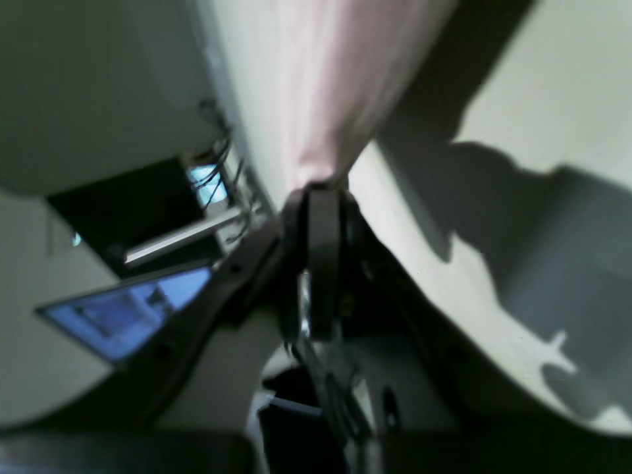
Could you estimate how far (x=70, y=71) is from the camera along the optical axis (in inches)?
21.13

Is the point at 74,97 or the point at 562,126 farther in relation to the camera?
the point at 74,97

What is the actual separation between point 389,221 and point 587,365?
0.321ft

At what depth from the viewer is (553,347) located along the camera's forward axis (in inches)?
3.92

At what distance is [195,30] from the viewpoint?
541 millimetres

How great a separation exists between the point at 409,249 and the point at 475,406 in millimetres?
112

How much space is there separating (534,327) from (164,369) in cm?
10.0

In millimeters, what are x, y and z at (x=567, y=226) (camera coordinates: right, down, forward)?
(58, -2, 82)

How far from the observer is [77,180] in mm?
650

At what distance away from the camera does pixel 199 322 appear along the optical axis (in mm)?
70

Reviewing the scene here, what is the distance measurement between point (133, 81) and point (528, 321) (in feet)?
2.102

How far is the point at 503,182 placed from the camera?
95 mm

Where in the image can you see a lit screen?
(135, 310)

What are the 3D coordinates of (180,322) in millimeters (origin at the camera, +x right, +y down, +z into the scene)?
(-26, 17, 70)

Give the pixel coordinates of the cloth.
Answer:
(345,85)

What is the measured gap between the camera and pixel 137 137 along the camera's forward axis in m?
0.627

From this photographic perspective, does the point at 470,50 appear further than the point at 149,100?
No

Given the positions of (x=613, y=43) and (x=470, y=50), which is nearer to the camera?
(x=613, y=43)

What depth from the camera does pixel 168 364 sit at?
0.061m
